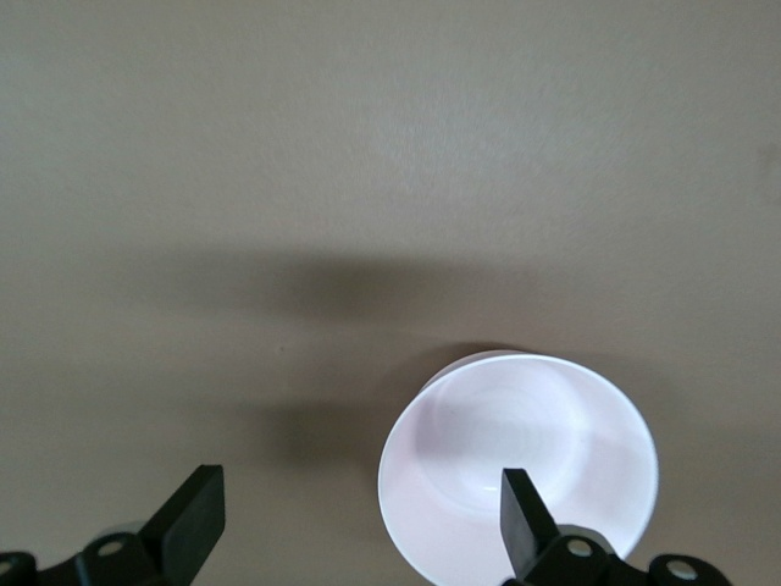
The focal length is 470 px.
Measured along the approach axis, the fingertips are short of the white bowl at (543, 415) by 7.7 cm.
Measured left/right from the fingertips, the white bowl sits 8.6 cm right.
